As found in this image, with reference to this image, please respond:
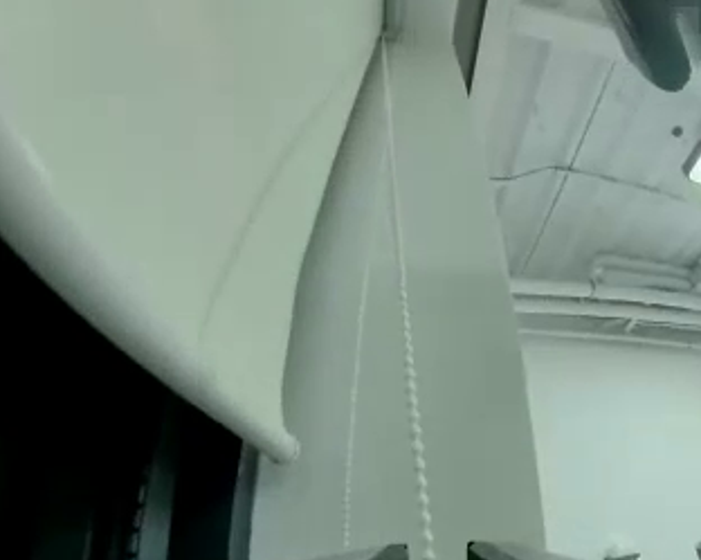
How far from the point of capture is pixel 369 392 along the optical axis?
279mm

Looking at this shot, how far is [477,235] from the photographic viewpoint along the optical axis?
392mm

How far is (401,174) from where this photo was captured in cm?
48.8

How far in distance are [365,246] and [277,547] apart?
30.9cm

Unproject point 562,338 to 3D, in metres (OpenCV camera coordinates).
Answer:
(1.461, 0.345, 2.033)

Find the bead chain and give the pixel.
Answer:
(416, 421)

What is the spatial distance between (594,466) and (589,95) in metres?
2.007

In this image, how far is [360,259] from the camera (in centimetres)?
38.3

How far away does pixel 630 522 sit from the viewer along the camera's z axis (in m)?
1.160

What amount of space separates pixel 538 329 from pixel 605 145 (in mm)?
1212

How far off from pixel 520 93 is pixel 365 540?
1.699 m

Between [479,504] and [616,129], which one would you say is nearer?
[479,504]

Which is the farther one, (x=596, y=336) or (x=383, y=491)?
(x=596, y=336)

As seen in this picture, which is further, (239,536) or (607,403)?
(607,403)

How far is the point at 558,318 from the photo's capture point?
78.93 inches

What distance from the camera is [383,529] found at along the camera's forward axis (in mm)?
202

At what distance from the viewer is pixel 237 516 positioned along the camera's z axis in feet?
0.651

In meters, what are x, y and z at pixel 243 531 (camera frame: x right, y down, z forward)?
(-0.087, 0.171, 0.202)
